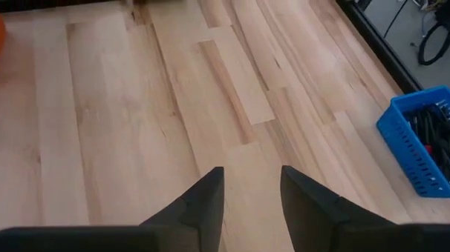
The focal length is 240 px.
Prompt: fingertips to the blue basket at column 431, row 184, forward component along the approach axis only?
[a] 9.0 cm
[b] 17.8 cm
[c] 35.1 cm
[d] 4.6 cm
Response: [b] 17.8 cm

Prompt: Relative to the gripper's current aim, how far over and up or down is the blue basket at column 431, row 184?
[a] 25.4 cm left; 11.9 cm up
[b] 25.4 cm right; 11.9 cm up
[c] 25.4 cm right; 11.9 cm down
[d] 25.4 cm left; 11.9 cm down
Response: [c] 25.4 cm right; 11.9 cm down

